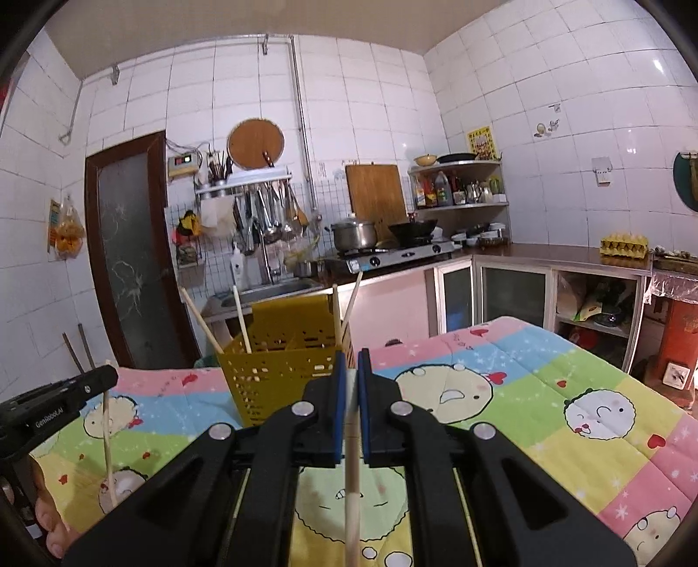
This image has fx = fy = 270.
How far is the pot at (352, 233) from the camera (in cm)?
149.1
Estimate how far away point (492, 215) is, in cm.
189.3
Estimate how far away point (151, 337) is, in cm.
139.3
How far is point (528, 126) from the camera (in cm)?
135.0
